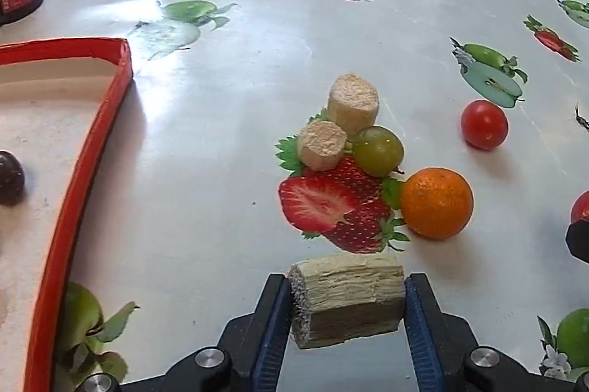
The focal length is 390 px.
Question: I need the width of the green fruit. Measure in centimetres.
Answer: 2.7 centimetres

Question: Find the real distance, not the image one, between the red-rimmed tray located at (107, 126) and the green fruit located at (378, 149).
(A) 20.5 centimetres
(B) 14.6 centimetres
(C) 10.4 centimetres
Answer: (B)

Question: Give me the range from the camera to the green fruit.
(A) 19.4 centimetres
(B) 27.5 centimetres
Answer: (A)

